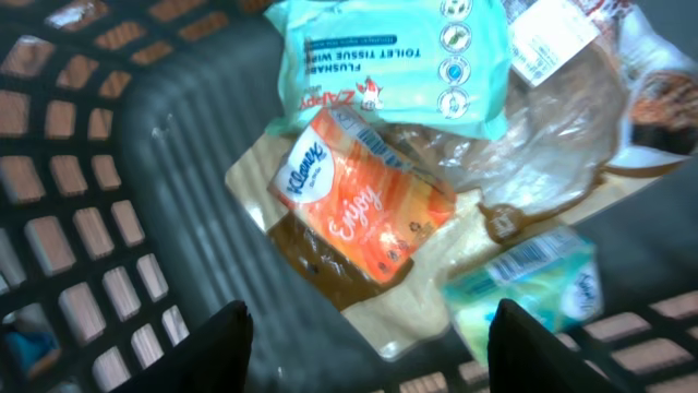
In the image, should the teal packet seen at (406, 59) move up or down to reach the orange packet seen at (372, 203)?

down

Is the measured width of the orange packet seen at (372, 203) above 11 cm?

no

